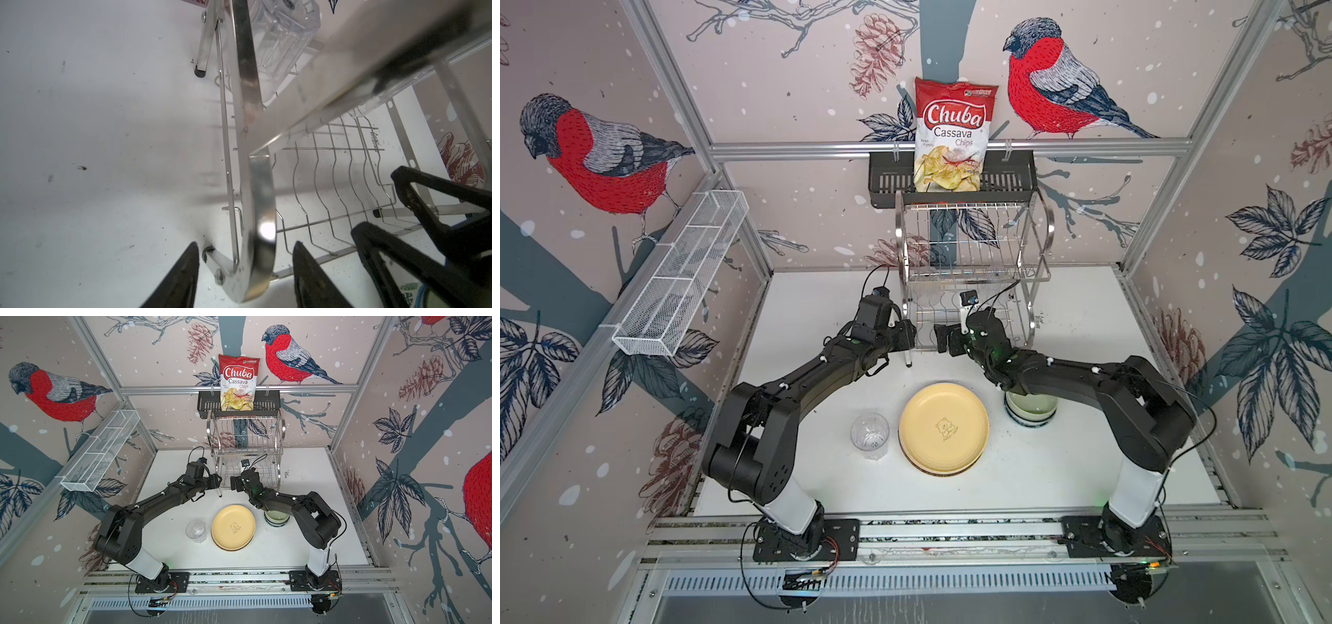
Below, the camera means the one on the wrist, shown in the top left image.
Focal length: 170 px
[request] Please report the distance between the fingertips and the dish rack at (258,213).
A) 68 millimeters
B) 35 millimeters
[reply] B
